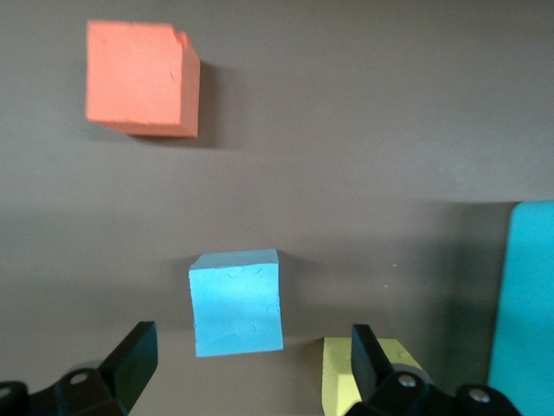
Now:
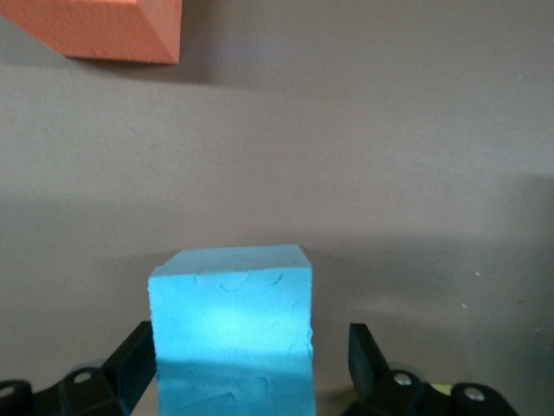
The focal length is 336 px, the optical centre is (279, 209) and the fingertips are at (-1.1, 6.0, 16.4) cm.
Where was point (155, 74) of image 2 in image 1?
[182, 143]
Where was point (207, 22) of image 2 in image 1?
[214, 109]
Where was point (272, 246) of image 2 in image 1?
[259, 250]
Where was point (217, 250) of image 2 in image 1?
[224, 254]
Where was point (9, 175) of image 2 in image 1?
[93, 208]
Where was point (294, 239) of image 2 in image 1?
[273, 245]
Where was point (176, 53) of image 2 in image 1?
[195, 131]
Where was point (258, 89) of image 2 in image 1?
[248, 151]
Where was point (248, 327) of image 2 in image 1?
[243, 296]
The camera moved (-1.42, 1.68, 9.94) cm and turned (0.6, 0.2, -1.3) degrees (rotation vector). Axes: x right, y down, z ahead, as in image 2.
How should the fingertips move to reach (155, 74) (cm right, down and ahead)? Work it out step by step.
In image 1: (182, 143)
Lens distortion: small
Without the rotation = (182, 143) rotated by (-0.6, -0.2, 1.3) degrees = (182, 144)
Shift in y = 144 − 74 = 70 px
Pixels from centre = 144 − 209 = -65 px
Depth = (focal length × move down − pixels from centre × move ahead) / shift = (336 × 1.68 − (-65) × 9.94) / 70 = (564.48 − (-646.1)) / 70 = 1210.58 / 70 = 17.3 cm
Right of the camera = (x − centre x) × depth / focal length = (155 − 279) × 17.3 / 336 = -6.4 cm
Down from the camera = (y − centre y) × depth / focal length = (74 − 209) × 17.3 / 336 = -7.0 cm
Offset = (right, down, depth) − fingertips = (-6.4, -7.0, 17.3) − (-1.1, 6.0, 16.4) = (-5.3, -13.0, 0.9) cm
Between the fingers? no
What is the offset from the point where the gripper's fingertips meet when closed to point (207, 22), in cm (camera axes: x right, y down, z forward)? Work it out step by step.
In image 1: (214, 109)
Lens distortion: small
Without the rotation = (214, 109) rotated by (-0.6, -0.2, 1.3) degrees = (215, 111)
Shift in y = 111 − 22 = 89 px
Pixels from centre = 111 − 209 = -98 px
Depth = (focal length × move down − pixels from centre × move ahead) / shift = (336 × 1.68 − (-98) × 9.94) / 89 = (564.48 − (-974.12)) / 89 = 1538.6 / 89 = 17.3 cm
Right of the camera = (x − centre x) × depth / focal length = (207 − 279) × 17.3 / 336 = -3.7 cm
Down from the camera = (y − centre y) × depth / focal length = (22 − 209) × 17.3 / 336 = -9.6 cm
Offset = (right, down, depth) − fingertips = (-3.7, -9.6, 17.3) − (-1.1, 6.0, 16.4) = (-2.6, -15.6, 0.9) cm
Between the fingers? no
